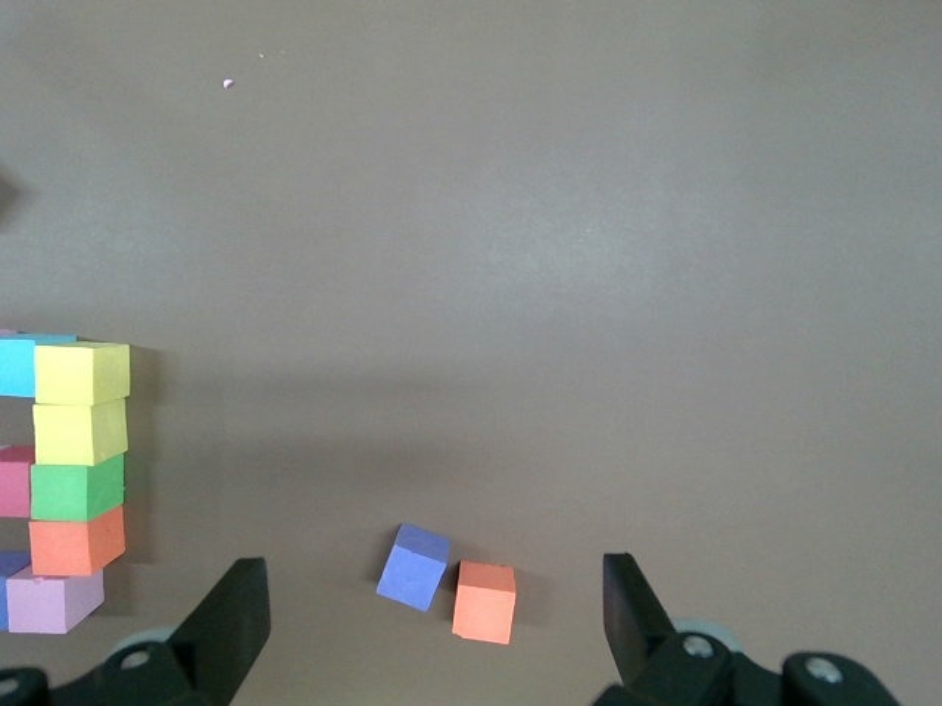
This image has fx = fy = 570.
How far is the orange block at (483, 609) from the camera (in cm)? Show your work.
Real span ~ 7.7 cm
Endpoints: (480, 639), (489, 565)
Span in pixels = sqrt((489 - 480)**2 + (639 - 565)**2) = 75 px
Distance from the camera = focal length * real span / span in pixels = 570 * 7.7 / 75 = 58.5 cm
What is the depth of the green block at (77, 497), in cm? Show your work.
Real span ~ 5.8 cm
Endpoints: (77, 465), (77, 519)
Span in pixels = 519 - 465 = 54 px
Distance from the camera = focal length * real span / span in pixels = 570 * 5.8 / 54 = 61.2 cm
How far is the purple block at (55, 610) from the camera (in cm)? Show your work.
Real span ~ 5.9 cm
Endpoints: (55, 577), (55, 633)
Span in pixels = 633 - 577 = 56 px
Distance from the camera = focal length * real span / span in pixels = 570 * 5.9 / 56 = 60.1 cm
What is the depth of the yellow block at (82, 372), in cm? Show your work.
Real span ~ 6.4 cm
Endpoints: (82, 341), (82, 405)
Span in pixels = 405 - 341 = 64 px
Distance from the camera = focal length * real span / span in pixels = 570 * 6.4 / 64 = 57.0 cm
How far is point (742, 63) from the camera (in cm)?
59.9
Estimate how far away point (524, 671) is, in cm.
66.7
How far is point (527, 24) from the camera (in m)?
0.596
